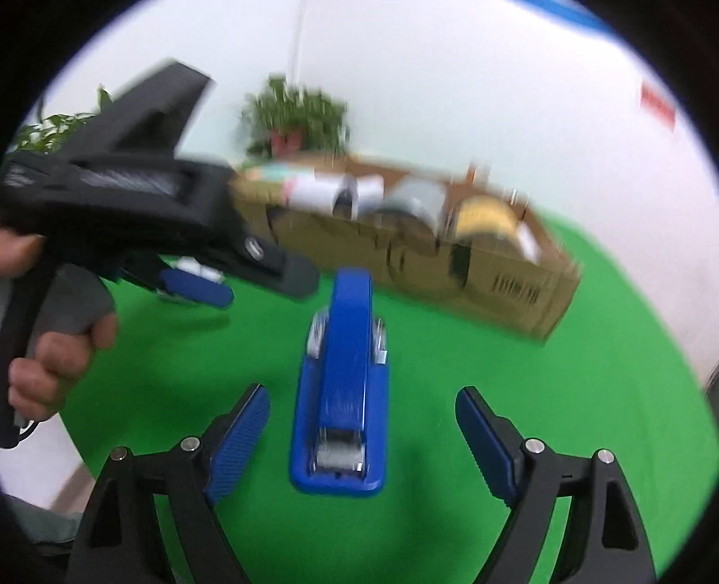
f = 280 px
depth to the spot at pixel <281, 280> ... 0.130 metres
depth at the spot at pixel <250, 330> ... 0.218 metres
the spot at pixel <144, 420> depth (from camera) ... 0.137 metres
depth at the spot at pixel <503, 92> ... 0.696 metres
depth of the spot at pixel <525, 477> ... 0.060 metres
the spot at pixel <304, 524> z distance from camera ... 0.110 metres
